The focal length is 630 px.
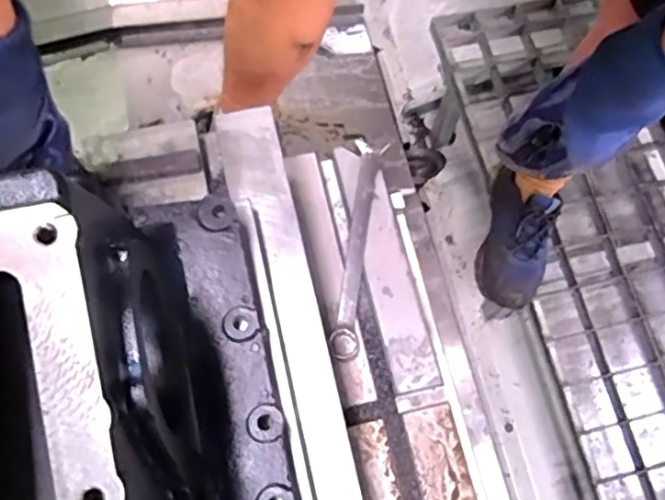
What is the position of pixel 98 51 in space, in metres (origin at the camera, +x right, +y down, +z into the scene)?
(-0.340, -0.289, 0.913)

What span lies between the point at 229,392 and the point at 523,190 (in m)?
0.600

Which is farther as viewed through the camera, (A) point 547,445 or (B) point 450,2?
(B) point 450,2

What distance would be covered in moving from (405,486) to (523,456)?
0.604 meters

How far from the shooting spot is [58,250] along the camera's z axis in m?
0.263

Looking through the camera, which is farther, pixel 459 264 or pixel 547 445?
pixel 459 264

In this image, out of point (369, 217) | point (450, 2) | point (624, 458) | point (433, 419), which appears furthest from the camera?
point (450, 2)

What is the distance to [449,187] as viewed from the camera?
4.302 feet

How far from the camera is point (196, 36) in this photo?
946mm

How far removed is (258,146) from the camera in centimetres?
59.3

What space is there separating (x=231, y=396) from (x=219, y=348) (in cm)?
3.6

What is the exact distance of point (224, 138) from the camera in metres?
0.604

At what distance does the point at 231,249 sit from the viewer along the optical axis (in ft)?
1.621

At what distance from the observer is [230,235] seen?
497mm

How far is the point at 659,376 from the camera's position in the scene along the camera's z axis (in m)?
0.934

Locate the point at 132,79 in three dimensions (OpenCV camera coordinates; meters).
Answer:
(-0.288, -0.246, 0.907)

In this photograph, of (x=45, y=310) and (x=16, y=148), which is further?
(x=16, y=148)

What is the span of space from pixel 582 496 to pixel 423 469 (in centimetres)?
63.8

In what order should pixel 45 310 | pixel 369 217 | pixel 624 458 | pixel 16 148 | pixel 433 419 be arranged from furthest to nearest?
1. pixel 624 458
2. pixel 369 217
3. pixel 433 419
4. pixel 16 148
5. pixel 45 310

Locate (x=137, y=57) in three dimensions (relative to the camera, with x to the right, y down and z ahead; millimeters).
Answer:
(-285, -281, 918)

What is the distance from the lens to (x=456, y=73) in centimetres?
108.3

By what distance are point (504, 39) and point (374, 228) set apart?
1.895 feet

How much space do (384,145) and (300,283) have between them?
0.264 metres
